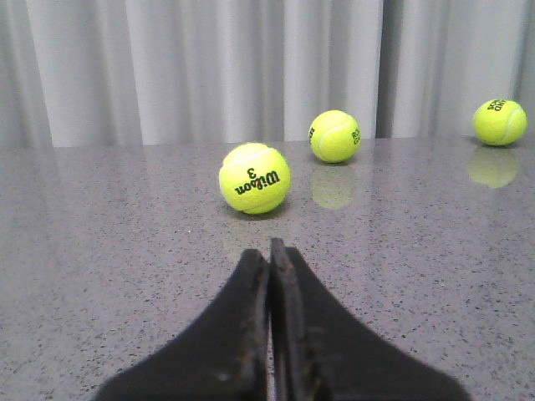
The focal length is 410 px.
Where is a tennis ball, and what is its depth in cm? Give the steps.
Pixel: (255, 177)
Edges: (219, 178), (290, 178)
Span in the image = 290 - 219 = 71 px
True span ≈ 6.6 cm
Depth = focal length · true span / span in the image = 410 · 6.6 / 71 = 38.1 cm
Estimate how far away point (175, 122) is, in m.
0.67
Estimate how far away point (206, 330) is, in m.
0.07
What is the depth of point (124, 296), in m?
0.28
